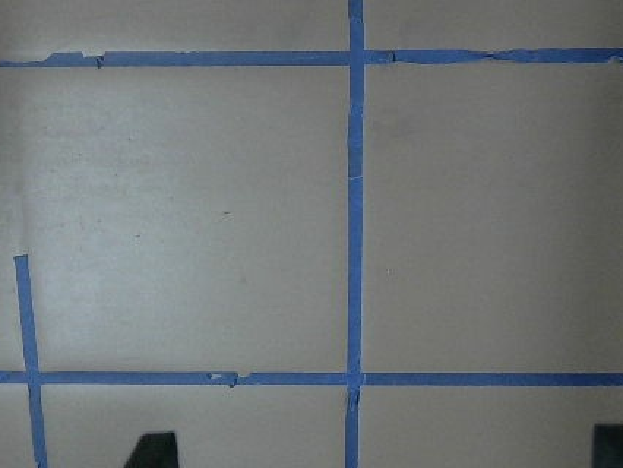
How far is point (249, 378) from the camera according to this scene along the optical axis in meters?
0.528

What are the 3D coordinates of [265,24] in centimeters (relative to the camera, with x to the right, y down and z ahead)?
(-3.2, -14.4, 46.2)

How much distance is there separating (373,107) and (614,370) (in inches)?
10.65

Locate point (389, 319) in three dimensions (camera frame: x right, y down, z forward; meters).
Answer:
(0.059, 0.064, 0.512)

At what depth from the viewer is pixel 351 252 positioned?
50.0 cm

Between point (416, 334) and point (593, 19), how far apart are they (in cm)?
25.6

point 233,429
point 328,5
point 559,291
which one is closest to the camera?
point 328,5

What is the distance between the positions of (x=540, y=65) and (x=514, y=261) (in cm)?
14.1

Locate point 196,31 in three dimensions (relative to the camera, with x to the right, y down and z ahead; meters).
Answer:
(-0.079, -0.140, 0.466)

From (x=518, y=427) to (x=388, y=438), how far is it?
10.1 centimetres

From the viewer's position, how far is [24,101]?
483 millimetres

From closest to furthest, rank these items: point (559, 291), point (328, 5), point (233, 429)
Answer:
point (328, 5), point (559, 291), point (233, 429)

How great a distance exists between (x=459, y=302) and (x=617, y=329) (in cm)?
12.0

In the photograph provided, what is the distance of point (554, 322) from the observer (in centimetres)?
50.7

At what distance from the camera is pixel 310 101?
0.474m

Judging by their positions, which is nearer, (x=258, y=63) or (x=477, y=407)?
(x=258, y=63)

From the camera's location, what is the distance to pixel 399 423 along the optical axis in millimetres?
532

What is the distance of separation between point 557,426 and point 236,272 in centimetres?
27.4

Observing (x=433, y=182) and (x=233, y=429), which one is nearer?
(x=433, y=182)

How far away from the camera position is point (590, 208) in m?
0.484

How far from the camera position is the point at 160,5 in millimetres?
462

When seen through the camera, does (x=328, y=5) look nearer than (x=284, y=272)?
Yes

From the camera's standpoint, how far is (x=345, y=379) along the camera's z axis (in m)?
0.525
